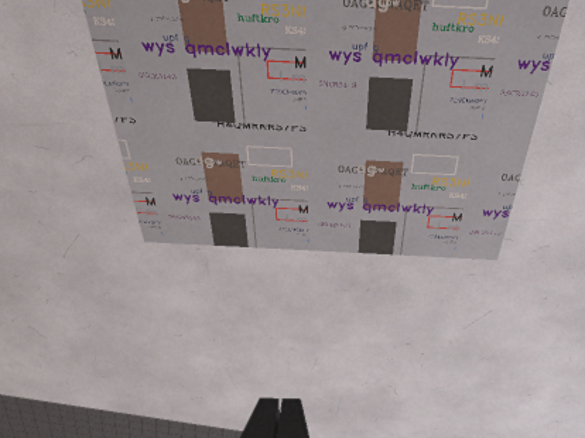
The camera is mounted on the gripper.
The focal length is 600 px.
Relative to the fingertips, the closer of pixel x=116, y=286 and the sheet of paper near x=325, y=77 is the sheet of paper near x=325, y=77.
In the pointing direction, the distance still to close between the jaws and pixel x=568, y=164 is 19 cm.
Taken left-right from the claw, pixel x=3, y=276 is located 20 cm left.
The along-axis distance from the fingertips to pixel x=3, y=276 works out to 21 cm.
